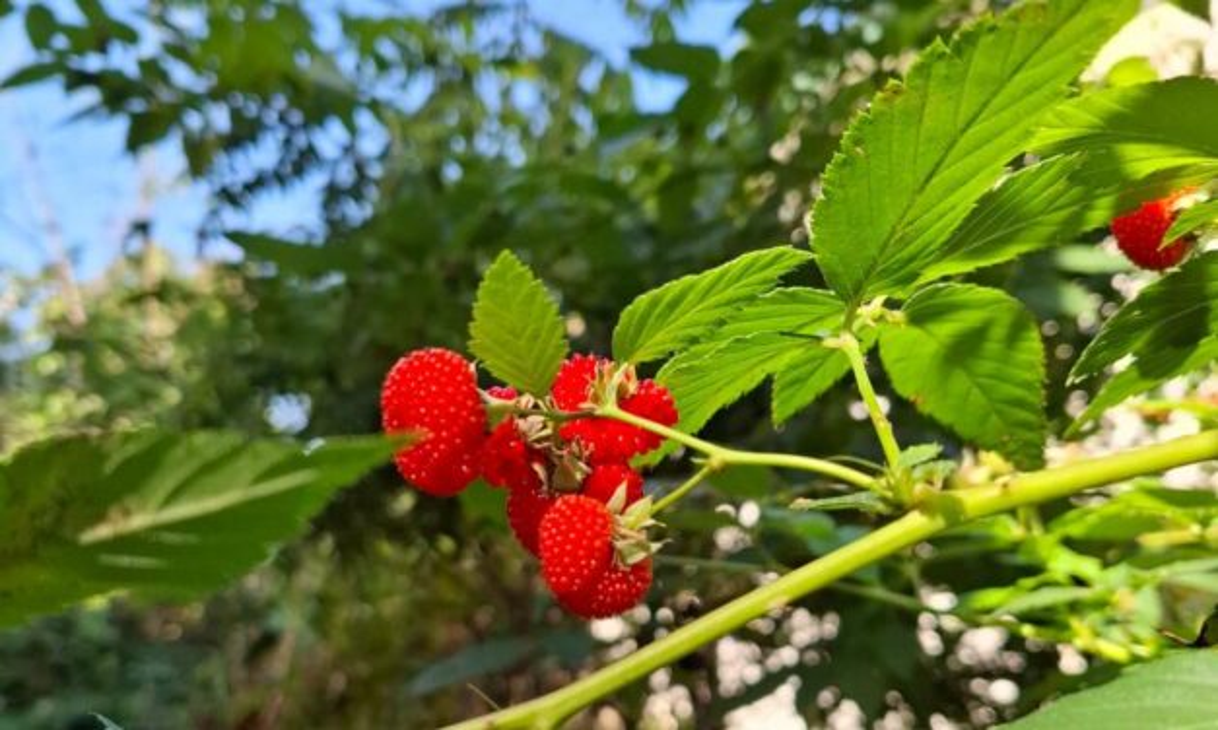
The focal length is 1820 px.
How far from the camera would you say the red raspberry at (x=436, y=418) is? In centimeters, please. Leave out the unit.
=> 23.0
How far away from the viewer does the cluster of red raspberries sit? In centimeters, please. Leave out the unit.
=> 24.2
Is the green leaf at (x=696, y=303) nearer than 35 cm to the camera or not?
=> yes
I want to know how far the spot at (x=537, y=463) is from the camera. In centimeters, please. Leave out the unit.
=> 24.2
What is the depth value of the berry stalk at (x=743, y=455)? In centimeters, please. Leave out the unit.
=> 23.2
Tell me the distance from the viewpoint to the spot at (x=1141, y=109). In centimeters, please. Leave out the unit.
=> 23.2
Tell me the distance between the cluster of red raspberries at (x=541, y=464) and the red raspberry at (x=436, y=418). In centimeters, please. Leave out the unit.
=> 1.9
I need to know if the spot at (x=506, y=464) is closer than 10 cm to the camera.
=> no
